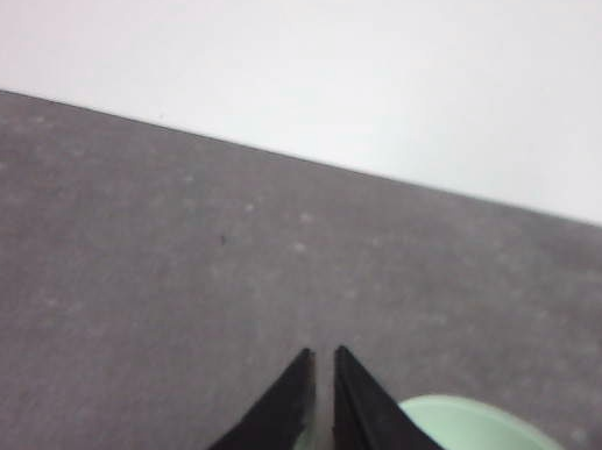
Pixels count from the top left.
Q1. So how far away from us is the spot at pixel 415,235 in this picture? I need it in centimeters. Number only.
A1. 64.0

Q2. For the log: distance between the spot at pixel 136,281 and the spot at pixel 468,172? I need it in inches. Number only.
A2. 22.9

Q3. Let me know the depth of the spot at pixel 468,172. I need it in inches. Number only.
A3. 32.3

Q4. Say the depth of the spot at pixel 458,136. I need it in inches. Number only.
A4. 31.1

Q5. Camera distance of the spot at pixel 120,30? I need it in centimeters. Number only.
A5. 66.5

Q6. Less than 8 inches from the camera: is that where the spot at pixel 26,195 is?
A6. No.

